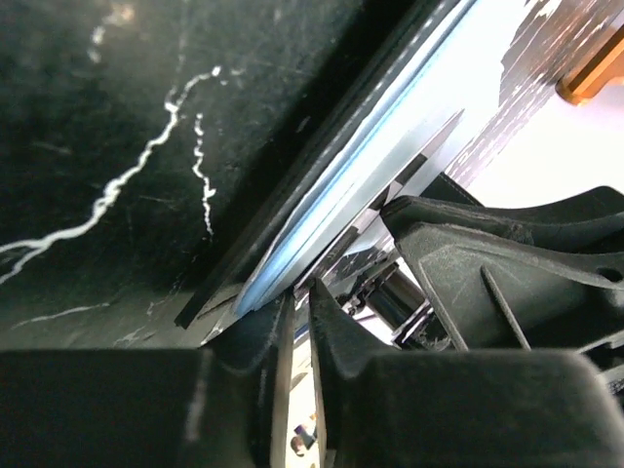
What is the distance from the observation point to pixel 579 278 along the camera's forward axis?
0.14 metres

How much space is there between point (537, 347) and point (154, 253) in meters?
0.15

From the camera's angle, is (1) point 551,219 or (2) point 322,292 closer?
(2) point 322,292

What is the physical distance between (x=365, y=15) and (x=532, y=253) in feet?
0.38

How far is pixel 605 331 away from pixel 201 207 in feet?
0.53

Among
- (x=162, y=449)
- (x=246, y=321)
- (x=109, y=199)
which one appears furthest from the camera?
(x=246, y=321)

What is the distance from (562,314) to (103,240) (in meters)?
0.17

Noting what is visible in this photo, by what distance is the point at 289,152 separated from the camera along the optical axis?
78 mm

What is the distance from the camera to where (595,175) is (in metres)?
0.58

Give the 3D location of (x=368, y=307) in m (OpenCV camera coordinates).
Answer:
(0.083, 0.094, 0.506)

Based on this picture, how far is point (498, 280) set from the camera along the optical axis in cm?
14.5

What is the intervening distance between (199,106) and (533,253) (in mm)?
134

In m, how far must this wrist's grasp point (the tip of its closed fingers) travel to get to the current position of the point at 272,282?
0.05

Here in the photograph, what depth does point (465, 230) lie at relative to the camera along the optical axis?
0.14 meters

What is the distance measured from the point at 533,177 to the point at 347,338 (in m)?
0.66

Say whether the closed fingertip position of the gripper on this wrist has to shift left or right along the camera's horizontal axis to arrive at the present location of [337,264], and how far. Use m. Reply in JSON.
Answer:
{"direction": "right", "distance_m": 0.020}

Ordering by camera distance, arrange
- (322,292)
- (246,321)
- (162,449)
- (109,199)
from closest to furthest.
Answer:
(162,449), (109,199), (246,321), (322,292)

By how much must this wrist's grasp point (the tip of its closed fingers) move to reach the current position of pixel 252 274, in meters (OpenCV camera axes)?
(-0.011, -0.010, -0.057)

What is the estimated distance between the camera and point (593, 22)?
0.958 ft

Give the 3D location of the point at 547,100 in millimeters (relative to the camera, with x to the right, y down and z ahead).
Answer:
(348, -195, 543)

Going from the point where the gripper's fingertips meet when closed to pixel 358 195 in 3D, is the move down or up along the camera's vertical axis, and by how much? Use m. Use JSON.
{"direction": "up", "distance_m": 0.030}

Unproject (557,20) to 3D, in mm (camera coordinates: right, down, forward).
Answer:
(122, -105, 183)

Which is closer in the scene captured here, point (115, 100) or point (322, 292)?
point (115, 100)

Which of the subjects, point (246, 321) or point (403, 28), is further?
point (246, 321)

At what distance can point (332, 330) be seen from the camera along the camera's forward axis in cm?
9.2

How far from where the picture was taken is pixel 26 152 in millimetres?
37

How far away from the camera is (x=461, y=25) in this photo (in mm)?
69
